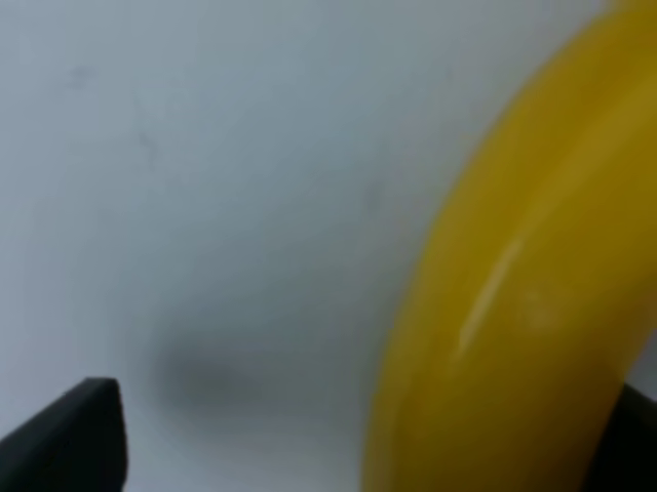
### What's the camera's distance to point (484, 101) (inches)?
4.6 in

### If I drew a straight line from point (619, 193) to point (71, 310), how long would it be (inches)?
4.2 in

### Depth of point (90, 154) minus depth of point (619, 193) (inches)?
1.1 in

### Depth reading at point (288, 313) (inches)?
5.1 in

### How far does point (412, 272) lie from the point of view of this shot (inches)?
5.0 in

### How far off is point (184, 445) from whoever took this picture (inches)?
5.4 in

